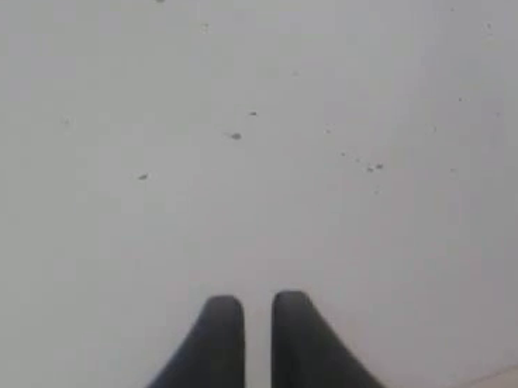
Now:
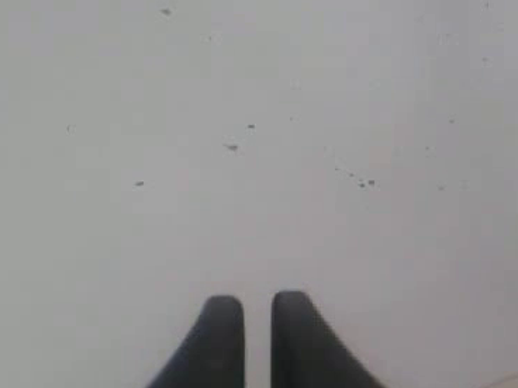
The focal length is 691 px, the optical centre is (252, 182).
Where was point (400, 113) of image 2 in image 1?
[404, 96]
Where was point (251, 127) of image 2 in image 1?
[252, 115]
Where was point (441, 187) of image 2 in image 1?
[448, 171]
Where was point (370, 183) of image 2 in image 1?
[378, 168]
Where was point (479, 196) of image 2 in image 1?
[487, 178]
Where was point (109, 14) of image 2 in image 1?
[103, 5]
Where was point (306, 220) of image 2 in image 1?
[311, 208]
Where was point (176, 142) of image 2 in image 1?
[177, 133]
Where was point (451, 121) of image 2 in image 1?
[456, 103]
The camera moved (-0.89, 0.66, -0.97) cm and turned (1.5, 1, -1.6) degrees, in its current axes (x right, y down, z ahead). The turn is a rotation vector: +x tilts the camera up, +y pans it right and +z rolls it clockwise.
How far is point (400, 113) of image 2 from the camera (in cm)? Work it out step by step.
Same point in image 1: (404, 96)
Lens distortion: small
Without the rotation = (404, 96) rotated by (-1.5, -1, 1.6) degrees = (393, 119)
Parallax in x = 393 - 400 = -7 px, too small to triangulate
Depth by eye ≈ 64.1 cm
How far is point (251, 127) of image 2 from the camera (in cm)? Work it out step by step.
Same point in image 1: (252, 115)
Lens distortion: small
Without the rotation = (252, 115) rotated by (-1.5, -1, 1.6) degrees = (242, 133)
Parallax in x = 242 - 251 = -9 px, too small to triangulate
Depth by eye ≈ 63.5 cm
